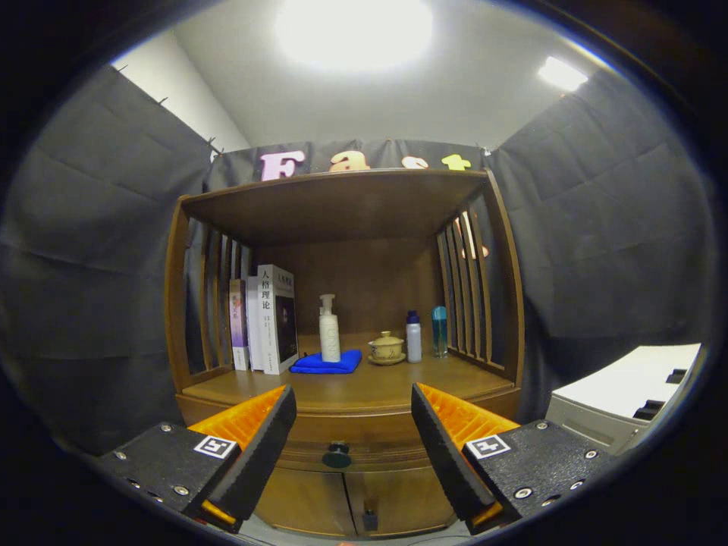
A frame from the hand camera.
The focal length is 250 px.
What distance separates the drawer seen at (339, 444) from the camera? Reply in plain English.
Close to 10.3 inches.
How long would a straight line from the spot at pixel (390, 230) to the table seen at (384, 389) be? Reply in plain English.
16.9 inches
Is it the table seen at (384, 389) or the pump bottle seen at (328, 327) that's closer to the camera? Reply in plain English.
The nearer one is the table.
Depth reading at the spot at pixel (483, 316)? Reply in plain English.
Close to 16.1 inches.
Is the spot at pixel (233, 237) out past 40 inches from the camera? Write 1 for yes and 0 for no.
0
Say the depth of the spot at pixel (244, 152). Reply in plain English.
That's 57.6 inches.
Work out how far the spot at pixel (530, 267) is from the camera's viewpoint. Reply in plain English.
Estimated at 39.9 inches.
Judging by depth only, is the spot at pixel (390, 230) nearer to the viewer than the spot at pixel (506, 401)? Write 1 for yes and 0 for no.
0
